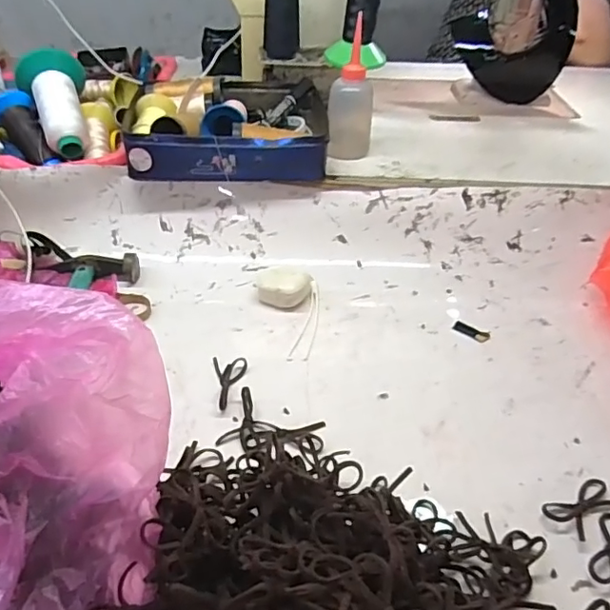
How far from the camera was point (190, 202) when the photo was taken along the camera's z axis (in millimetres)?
705

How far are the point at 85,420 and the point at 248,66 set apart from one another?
2.335ft

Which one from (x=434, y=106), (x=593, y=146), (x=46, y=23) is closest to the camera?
(x=593, y=146)

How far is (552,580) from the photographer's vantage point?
1.337 feet

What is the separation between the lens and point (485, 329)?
24.93 inches

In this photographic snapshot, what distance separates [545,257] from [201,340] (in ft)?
1.49

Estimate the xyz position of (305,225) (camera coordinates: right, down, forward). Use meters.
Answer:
(0.001, -0.104, 0.718)

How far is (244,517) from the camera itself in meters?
0.41

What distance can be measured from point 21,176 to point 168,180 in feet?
0.60

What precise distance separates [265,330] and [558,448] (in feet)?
1.04

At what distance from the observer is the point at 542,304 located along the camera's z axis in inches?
26.67

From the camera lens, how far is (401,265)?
71.5 cm

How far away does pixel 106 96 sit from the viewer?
879 millimetres

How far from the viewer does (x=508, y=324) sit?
65.1 cm

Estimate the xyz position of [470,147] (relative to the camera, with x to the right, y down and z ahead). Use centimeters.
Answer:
(23.6, -22.4, 80.2)

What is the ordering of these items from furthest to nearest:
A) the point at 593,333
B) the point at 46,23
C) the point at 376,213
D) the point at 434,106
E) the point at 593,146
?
the point at 46,23, the point at 434,106, the point at 593,146, the point at 376,213, the point at 593,333

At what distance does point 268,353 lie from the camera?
0.58 meters

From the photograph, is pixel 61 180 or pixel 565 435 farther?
pixel 61 180

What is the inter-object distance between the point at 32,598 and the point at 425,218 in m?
0.60

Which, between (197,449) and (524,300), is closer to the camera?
(197,449)

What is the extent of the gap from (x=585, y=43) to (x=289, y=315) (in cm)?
90.4

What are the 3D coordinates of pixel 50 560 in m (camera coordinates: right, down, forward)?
(-0.171, 0.172, 0.347)

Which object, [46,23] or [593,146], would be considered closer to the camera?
[593,146]
